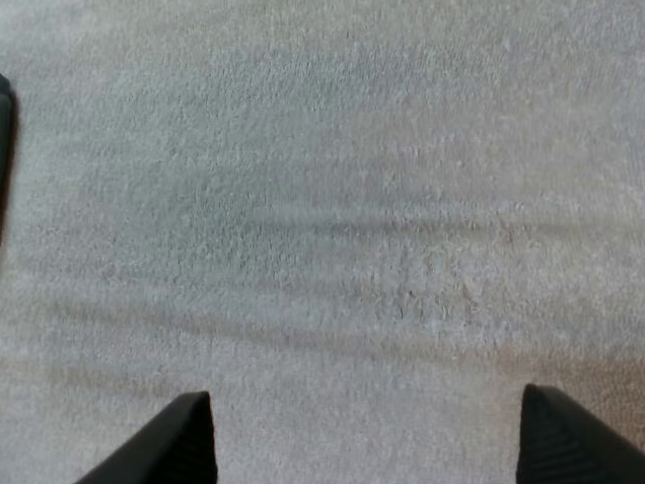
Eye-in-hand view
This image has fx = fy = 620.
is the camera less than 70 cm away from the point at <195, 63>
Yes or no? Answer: yes
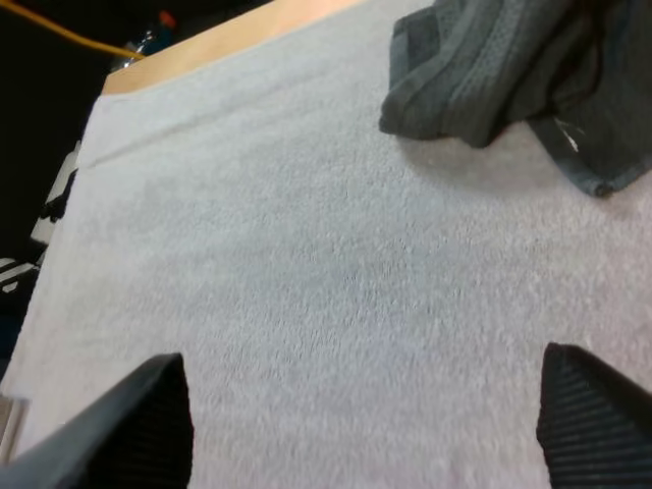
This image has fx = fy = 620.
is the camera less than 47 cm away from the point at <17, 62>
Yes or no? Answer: no
